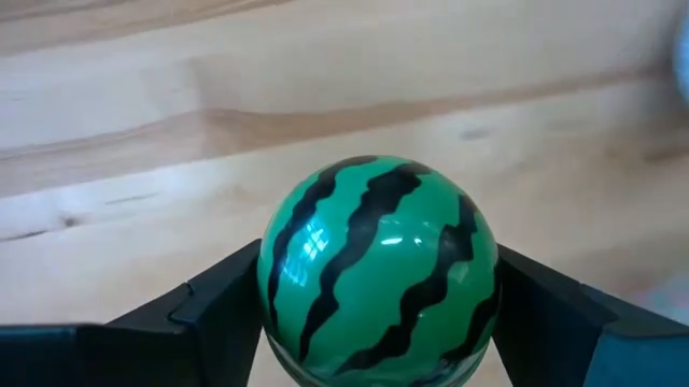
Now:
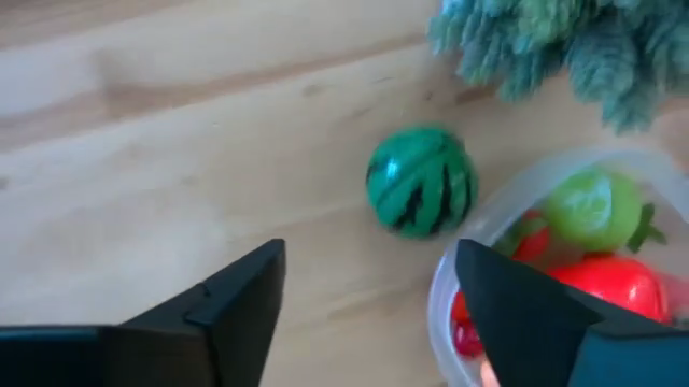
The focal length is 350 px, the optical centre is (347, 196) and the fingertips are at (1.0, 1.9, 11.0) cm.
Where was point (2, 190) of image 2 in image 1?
[75, 227]
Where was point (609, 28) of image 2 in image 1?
out of view
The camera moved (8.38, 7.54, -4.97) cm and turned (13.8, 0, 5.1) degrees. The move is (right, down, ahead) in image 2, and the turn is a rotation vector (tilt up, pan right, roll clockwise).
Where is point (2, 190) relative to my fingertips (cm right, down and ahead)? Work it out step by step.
In image 1: (75, 227)
Lens distortion: small
Without the rotation = (75, 227) rotated by (-13.8, 0, -5.1) degrees = (66, 342)
Disparity in y = 342 - 190 = 152 px
Pixels from centre = 342 - 196 = 146 px
Depth = (focal length × move down - pixels from centre × move ahead) / disparity = (350 × 7.54 - 146 × (-4.97)) / 152 = (2639 - (-725.62)) / 152 = 3364.62 / 152 = 22.1 cm
Right of the camera ≈ -22.0 cm
Down from the camera ≈ -0.4 cm
Offset = (right, down, depth) - fingertips = (-22.0, -0.4, 22.1) - (1.0, 1.9, 11.0) = (-23.0, -2.3, 11.1) cm
Would closing now pinch that exact spot? no
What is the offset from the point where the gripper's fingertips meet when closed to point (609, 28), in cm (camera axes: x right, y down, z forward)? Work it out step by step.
In image 1: out of view, so can't triangulate
Estimated depth ≈ 13.1 cm
Right of the camera ≈ 10.0 cm
Down from the camera ≈ -6.4 cm
Offset = (right, down, depth) - fingertips = (10.0, -6.4, 13.1) - (1.0, 1.9, 11.0) = (9.0, -8.3, 2.1) cm
Would closing now pinch that exact spot? no
